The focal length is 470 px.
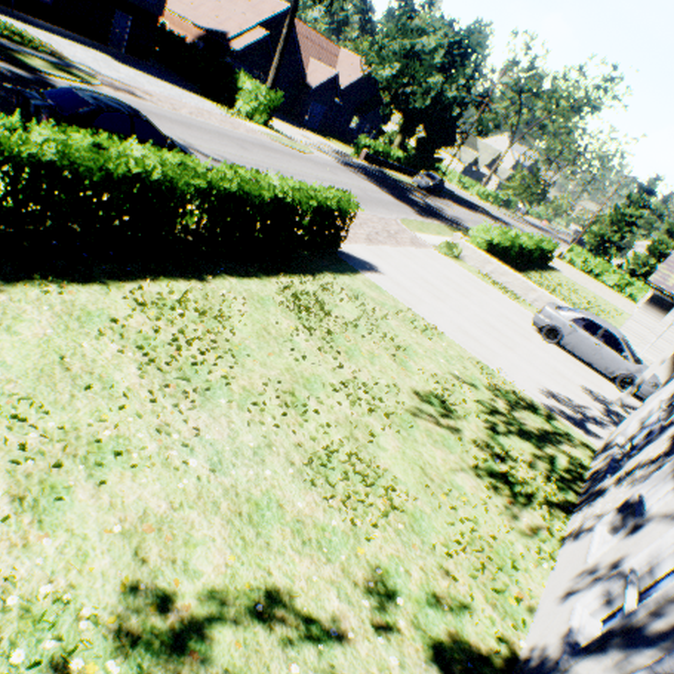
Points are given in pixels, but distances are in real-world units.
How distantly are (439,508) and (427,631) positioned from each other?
212cm

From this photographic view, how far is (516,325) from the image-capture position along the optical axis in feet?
62.5

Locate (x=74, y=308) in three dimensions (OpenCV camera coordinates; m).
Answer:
(-4.01, -0.42, 6.97)

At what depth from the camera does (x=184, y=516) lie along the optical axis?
4.93 metres

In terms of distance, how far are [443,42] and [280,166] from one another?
3083 centimetres

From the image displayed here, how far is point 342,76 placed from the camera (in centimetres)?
5151

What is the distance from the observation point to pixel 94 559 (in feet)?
13.4

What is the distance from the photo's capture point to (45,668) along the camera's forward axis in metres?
3.28

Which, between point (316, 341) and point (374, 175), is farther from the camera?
point (374, 175)

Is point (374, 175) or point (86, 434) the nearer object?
point (86, 434)

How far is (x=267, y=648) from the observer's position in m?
4.21

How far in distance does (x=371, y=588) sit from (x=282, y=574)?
1110mm

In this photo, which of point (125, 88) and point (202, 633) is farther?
point (125, 88)

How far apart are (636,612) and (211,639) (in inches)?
143

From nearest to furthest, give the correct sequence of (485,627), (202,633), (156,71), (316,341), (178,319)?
1. (202,633)
2. (485,627)
3. (178,319)
4. (316,341)
5. (156,71)

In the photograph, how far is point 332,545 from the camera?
559 centimetres

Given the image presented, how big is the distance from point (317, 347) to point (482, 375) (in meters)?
5.26

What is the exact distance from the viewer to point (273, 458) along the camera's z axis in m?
6.35

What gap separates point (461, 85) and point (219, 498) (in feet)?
176

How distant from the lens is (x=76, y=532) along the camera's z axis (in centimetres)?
422

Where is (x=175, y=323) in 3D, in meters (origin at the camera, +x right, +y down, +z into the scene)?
(-2.75, -0.22, 7.87)

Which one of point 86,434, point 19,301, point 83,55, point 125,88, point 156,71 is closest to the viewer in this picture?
point 86,434

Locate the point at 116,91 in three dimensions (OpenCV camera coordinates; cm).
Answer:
(-993, -1098, 2106)
